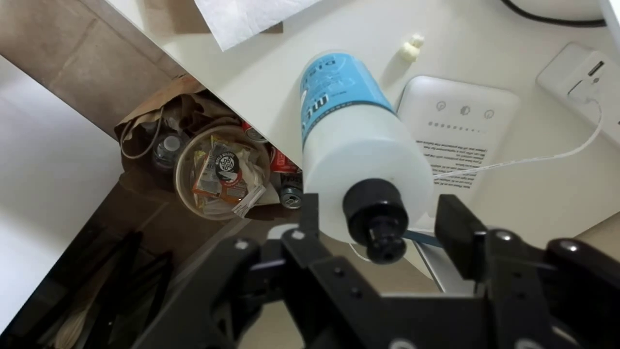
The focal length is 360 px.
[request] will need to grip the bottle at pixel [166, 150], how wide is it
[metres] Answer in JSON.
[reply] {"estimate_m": 0.048}
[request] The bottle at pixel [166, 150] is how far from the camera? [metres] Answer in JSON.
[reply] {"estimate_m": 0.688}
